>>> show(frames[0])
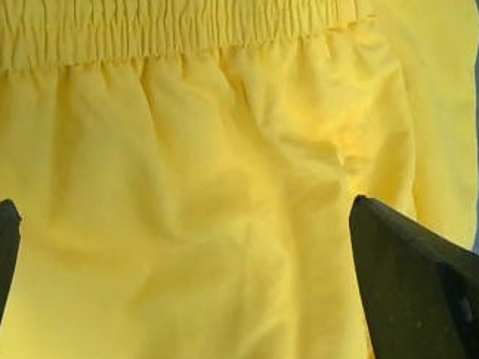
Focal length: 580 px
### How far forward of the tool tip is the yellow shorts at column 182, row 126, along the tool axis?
9.5 centimetres

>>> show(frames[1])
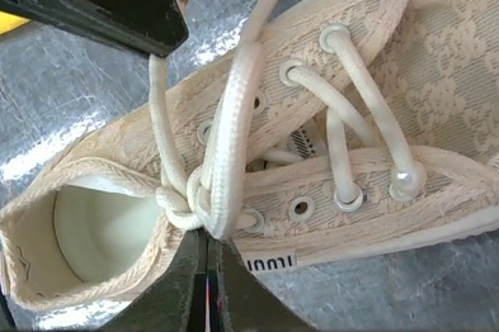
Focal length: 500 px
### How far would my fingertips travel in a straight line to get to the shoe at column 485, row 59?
9.7 centimetres

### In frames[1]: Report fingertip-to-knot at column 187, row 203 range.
1.6 centimetres

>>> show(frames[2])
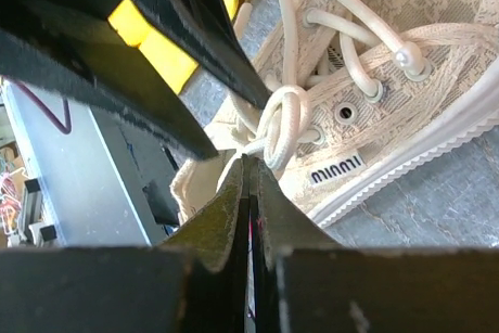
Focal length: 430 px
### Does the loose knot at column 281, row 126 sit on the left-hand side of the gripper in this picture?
No

